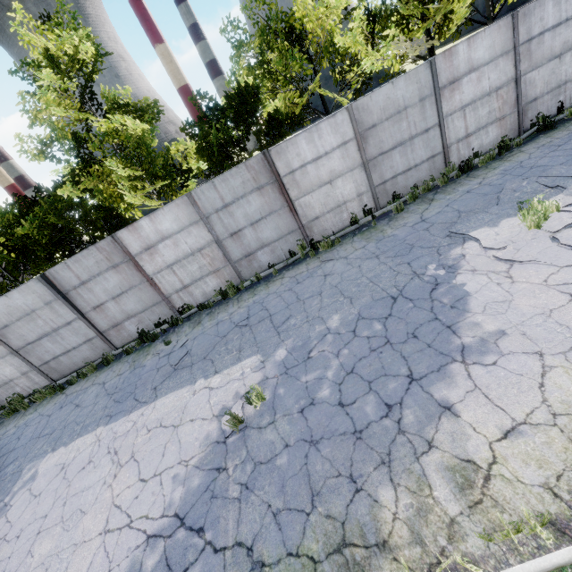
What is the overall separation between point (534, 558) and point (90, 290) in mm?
12339

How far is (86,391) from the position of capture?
9.70m

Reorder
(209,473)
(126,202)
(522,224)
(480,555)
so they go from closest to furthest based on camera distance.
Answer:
(480,555), (209,473), (522,224), (126,202)

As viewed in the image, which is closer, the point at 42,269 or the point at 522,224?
the point at 522,224

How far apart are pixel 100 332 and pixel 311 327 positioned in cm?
870

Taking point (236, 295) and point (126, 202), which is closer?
point (236, 295)

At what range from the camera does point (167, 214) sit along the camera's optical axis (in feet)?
31.7

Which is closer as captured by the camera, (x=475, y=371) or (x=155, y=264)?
(x=475, y=371)

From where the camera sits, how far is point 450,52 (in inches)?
353

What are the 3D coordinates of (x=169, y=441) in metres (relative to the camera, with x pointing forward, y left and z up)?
(6.15, 2.51, -3.33)

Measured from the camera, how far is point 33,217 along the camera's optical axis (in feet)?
37.4

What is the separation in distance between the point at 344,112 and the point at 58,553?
12452 mm

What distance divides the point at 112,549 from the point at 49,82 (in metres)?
12.3

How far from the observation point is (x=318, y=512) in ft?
12.7

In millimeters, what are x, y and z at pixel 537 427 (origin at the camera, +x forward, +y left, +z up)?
(3541, -3115, -1754)

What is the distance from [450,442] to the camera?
382 cm

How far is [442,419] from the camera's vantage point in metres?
4.09

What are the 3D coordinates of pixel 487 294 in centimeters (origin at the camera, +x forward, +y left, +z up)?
(549, -387, -16)

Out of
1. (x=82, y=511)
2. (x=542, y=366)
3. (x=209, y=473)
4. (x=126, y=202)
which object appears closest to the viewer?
(x=542, y=366)

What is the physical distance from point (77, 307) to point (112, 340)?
1718mm

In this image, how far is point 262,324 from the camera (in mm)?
8156

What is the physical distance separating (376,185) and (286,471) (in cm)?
937

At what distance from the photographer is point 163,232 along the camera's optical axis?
32.4ft
